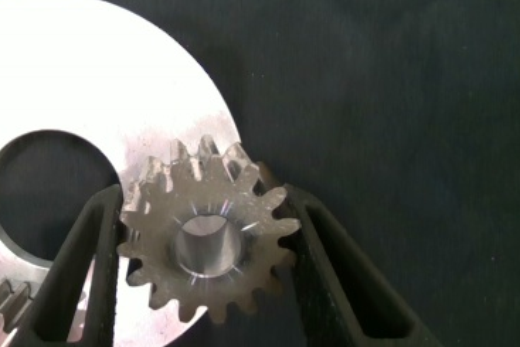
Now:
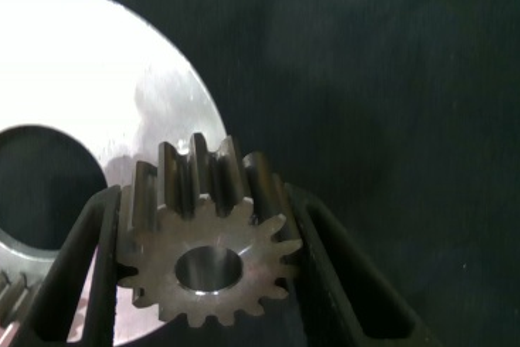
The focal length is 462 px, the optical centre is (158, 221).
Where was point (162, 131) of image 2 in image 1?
[177, 136]
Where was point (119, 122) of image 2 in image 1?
[137, 128]
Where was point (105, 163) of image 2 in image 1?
[122, 171]
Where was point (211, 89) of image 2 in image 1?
[226, 92]
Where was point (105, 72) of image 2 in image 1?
[124, 78]
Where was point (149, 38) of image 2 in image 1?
[167, 47]
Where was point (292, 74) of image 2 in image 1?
[303, 83]
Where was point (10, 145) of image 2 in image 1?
[27, 149]
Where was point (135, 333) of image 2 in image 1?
out of view
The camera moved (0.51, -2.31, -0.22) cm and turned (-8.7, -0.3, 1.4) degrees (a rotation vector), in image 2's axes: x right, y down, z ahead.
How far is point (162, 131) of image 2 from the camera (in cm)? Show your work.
In image 1: (177, 136)
Lens distortion: small
Corrected for the turn = (177, 136) rotated by (8.7, 0.3, -1.4) degrees = (177, 60)
Parallax in y = 60 - 131 = -71 px
Pixels from centre = 60 - 221 = -161 px
Depth = (focal length * move down - pixels from centre * move ahead) / parallax = (462 * (-2.31) - (-161) * (-0.22)) / (-71) = (-1067.22 - 35.42) / (-71) = -1102.64 / (-71) = 15.5 cm
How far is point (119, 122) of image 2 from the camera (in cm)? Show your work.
In image 1: (137, 128)
Lens distortion: small
Corrected for the turn = (137, 128) rotated by (8.7, 0.3, -1.4) degrees = (135, 53)
Parallax in y = 53 - 122 = -69 px
Pixels from centre = 53 - 221 = -168 px
Depth = (focal length * move down - pixels from centre * move ahead) / parallax = (462 * (-2.31) - (-168) * (-0.22)) / (-69) = (-1067.22 - 36.96) / (-69) = -1104.18 / (-69) = 16.0 cm
